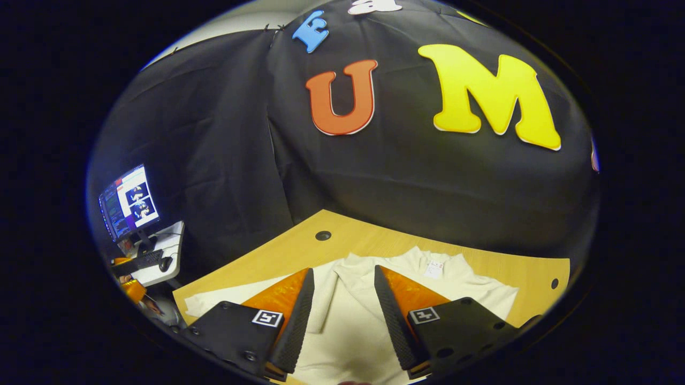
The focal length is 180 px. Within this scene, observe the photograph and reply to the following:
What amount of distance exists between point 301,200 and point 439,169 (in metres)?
0.64

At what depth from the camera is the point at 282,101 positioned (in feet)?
2.00

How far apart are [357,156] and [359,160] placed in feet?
0.06

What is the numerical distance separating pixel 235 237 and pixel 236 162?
50.8 centimetres

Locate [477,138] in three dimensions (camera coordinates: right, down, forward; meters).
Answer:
(0.310, -0.152, 0.286)

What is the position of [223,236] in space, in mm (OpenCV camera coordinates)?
(-733, 275, 850)

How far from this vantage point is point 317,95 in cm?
51.2

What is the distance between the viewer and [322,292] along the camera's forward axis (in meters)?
0.33

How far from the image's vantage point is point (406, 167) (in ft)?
1.44

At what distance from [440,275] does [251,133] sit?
914mm

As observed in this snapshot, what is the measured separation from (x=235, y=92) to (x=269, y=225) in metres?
0.77

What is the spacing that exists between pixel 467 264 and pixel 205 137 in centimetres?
120.0

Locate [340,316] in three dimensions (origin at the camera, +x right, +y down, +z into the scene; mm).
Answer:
(-6, 274, 267)

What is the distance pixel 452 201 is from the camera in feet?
1.28

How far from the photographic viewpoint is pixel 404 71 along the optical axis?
1.021 feet

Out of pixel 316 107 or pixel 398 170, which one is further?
pixel 316 107

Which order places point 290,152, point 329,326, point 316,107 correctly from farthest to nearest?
point 290,152 → point 316,107 → point 329,326

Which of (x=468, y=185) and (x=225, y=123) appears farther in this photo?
(x=225, y=123)

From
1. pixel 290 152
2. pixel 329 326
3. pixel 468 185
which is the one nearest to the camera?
pixel 329 326

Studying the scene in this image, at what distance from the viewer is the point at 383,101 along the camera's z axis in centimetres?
38.8

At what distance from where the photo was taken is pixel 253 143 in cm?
68.5

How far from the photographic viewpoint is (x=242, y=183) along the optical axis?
0.72 metres
